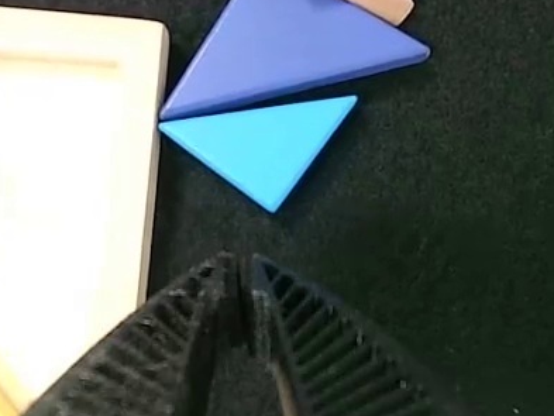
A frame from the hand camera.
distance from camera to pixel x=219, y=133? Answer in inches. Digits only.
6.1
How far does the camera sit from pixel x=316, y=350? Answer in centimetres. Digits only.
10.9
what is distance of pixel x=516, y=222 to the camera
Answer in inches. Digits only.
6.4
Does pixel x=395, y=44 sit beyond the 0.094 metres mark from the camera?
Yes.
